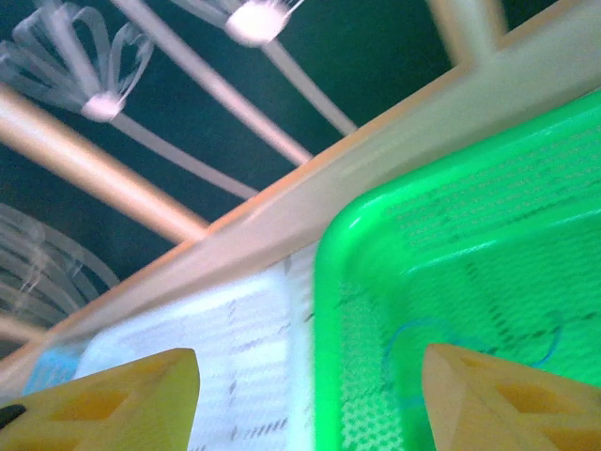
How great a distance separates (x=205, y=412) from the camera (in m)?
0.441

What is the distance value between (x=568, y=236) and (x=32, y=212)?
0.512 metres

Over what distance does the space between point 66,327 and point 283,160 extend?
0.444m

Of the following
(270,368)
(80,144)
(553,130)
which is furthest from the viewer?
(270,368)

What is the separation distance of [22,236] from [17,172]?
3.83 inches

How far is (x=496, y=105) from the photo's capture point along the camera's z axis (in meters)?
0.356

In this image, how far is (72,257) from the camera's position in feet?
1.473

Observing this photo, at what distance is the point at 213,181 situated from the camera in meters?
0.390

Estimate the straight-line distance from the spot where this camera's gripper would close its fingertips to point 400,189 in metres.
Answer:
0.245

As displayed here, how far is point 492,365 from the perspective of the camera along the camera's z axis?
0.076 meters

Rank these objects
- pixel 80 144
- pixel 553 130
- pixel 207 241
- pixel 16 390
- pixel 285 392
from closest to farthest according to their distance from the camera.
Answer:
pixel 553 130 < pixel 80 144 < pixel 285 392 < pixel 207 241 < pixel 16 390

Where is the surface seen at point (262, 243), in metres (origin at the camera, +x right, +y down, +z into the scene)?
(-0.047, 0.018, 0.464)

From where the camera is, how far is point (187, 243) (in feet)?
1.494

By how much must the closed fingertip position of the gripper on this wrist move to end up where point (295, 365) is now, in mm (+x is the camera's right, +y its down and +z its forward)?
(-6, 67, 183)

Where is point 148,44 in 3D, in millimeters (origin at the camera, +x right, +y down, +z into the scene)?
(-116, -142, 282)

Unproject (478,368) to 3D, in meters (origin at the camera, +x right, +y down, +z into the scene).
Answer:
(0.036, 0.028, 0.075)

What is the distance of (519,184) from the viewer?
29.5 cm

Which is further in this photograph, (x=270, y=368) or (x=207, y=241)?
(x=207, y=241)

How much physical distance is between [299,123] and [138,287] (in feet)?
1.042

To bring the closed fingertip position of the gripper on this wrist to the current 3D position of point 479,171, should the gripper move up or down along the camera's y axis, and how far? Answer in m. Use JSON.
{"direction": "up", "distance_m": 0.080}

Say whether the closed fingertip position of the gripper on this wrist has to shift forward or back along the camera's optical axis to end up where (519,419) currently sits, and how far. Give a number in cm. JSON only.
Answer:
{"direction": "back", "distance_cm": 3.5}

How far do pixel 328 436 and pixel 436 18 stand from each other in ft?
1.060

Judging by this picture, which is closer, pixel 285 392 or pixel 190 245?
pixel 285 392

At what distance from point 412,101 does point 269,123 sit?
136 millimetres

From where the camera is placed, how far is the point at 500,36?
31.0 cm

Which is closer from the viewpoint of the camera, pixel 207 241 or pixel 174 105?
pixel 174 105

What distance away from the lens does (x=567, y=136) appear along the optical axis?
262 millimetres
